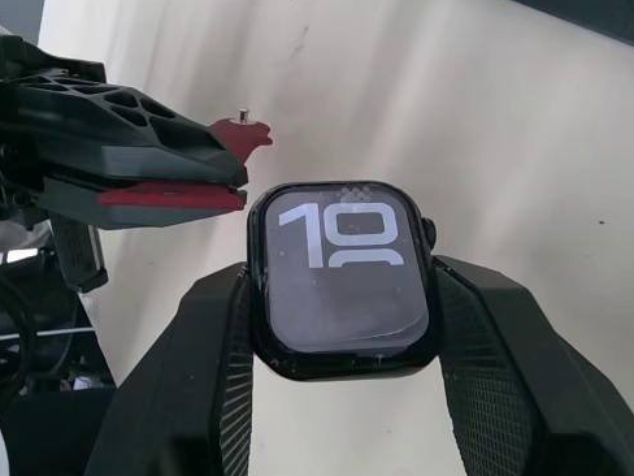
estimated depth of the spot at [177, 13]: 28.7 cm.
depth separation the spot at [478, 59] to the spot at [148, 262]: 15.1 cm.
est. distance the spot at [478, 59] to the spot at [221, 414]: 11.3 cm.
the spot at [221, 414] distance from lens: 6.0 cm.
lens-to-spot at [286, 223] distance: 9.9 cm.
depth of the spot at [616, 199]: 10.7 cm.
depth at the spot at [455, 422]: 9.2 cm.
